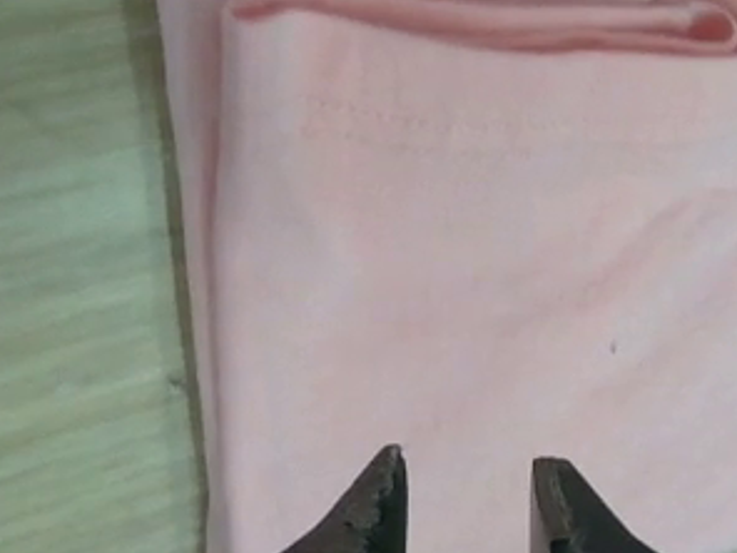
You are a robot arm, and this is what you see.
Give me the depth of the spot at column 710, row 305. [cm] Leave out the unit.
26.9
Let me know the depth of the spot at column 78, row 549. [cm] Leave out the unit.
24.1
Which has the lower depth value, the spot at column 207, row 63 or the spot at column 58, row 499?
spot at column 207, row 63
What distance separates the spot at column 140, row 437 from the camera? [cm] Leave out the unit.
23.2
